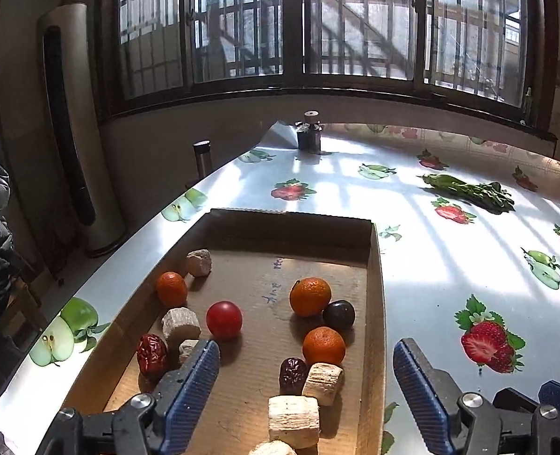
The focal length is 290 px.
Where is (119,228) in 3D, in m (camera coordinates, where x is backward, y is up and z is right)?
(-1.836, 0.026, -1.147)

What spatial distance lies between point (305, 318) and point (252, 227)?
0.470 ft

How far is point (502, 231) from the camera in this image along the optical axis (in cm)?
34.5

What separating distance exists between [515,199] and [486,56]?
3.485 feet

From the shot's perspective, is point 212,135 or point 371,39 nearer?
point 371,39

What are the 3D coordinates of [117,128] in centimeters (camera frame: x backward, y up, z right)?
(-160.7, 68.2, -107.9)

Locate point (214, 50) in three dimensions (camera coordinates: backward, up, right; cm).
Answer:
(-139.9, 102.1, -39.0)

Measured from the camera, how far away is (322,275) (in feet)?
0.938

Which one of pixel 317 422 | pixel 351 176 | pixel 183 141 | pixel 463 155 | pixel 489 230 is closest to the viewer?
pixel 317 422

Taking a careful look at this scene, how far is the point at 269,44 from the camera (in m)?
1.305

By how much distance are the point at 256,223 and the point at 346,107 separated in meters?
1.087

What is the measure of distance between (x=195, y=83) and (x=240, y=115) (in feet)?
1.509

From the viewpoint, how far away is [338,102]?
1.222 m

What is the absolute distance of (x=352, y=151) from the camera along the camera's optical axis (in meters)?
0.671

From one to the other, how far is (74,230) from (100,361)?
1933mm

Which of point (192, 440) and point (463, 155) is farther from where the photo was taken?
point (463, 155)

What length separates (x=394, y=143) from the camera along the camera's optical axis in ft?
2.175

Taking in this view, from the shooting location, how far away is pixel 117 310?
0.257 metres

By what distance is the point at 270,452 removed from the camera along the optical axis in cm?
11.6

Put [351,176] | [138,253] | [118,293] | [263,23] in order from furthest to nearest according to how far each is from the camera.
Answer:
[263,23], [351,176], [138,253], [118,293]

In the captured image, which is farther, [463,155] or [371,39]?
[371,39]

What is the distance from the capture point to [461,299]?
0.240 metres

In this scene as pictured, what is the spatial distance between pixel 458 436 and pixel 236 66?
170.0 centimetres
